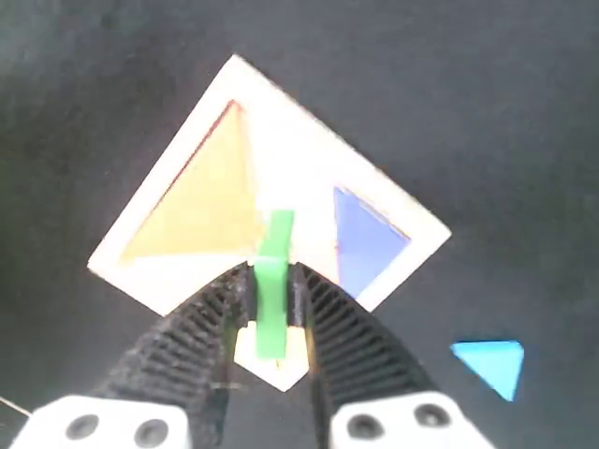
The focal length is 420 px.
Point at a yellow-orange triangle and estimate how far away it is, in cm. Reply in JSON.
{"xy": [200, 201], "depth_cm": 19.5}
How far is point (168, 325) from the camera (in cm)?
9.8
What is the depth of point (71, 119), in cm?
18.3
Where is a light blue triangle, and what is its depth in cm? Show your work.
Pixel: (491, 363)
Edges: (479, 375), (510, 339)
Size in pixels = √((510 - 479)² + (375 - 339)²) = 48 px
Real size ≈ 2.6 cm
Depth = focal length · real size / size in pixels = 420 · 2.6 / 48 = 22.8 cm
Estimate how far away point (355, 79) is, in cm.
17.8
